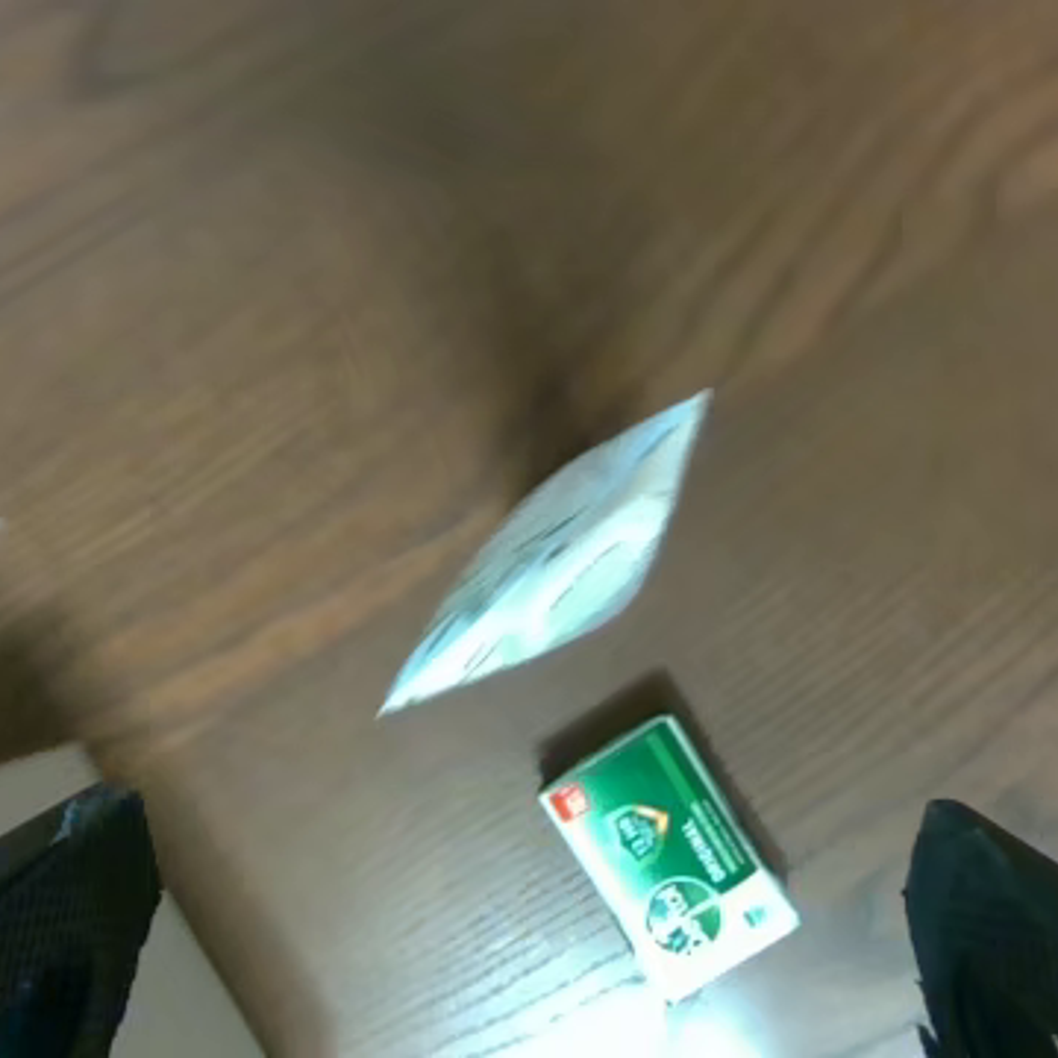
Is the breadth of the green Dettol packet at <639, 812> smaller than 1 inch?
No.
